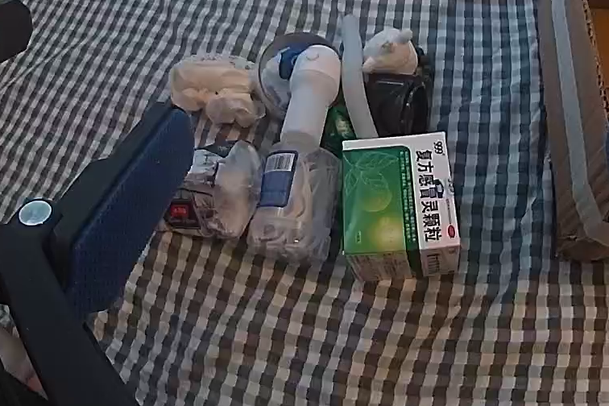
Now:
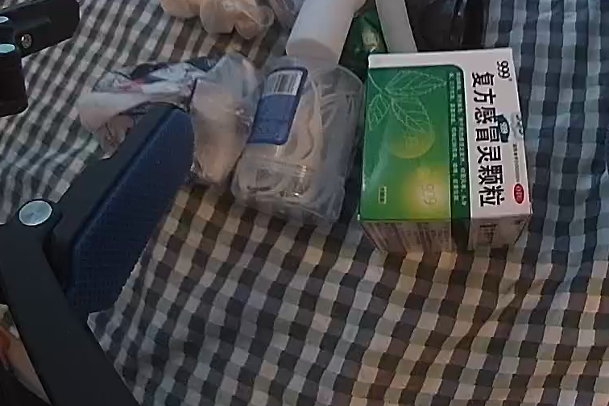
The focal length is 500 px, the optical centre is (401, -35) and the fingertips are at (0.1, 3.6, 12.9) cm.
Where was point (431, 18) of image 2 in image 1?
[387, 109]
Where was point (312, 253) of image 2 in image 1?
[309, 285]
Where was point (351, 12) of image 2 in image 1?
[326, 107]
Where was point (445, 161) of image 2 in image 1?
[399, 212]
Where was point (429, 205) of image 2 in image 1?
[390, 243]
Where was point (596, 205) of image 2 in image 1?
[518, 240]
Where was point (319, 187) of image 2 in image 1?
[311, 236]
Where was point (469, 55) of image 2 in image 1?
[413, 138]
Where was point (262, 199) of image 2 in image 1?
[269, 247]
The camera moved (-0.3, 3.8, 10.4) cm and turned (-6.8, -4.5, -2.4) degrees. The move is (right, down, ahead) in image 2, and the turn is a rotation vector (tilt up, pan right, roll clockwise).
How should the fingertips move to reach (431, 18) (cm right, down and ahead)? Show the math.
Same point in image 1: (387, 109)
Lens distortion: too large to triangulate
Estimated depth ≈ 30.7 cm
Right of the camera = (x − centre x) × depth / focal length = (431 − 401) × 30.7 / 500 = 1.8 cm
Down from the camera = (y − centre y) × depth / focal length = (18 − (-35)) × 30.7 / 500 = 3.3 cm
From the fingertips = (right, down, depth) − fingertips = (1.8, 3.3, 30.7) − (0.1, 3.6, 12.9) = (1.7, -0.3, 17.8) cm
Between the fingers? no
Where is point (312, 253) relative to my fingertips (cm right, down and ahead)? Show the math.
Same point in image 1: (309, 285)
Lens distortion: too large to triangulate
Estimated depth ≈ 25.0 cm
Right of the camera ≈ -5.1 cm
Down from the camera ≈ 16.6 cm
From the fingertips = (right, down, depth) − fingertips = (-5.1, 16.6, 25.0) − (0.1, 3.6, 12.9) = (-5.2, 13.0, 12.1) cm
Between the fingers? no
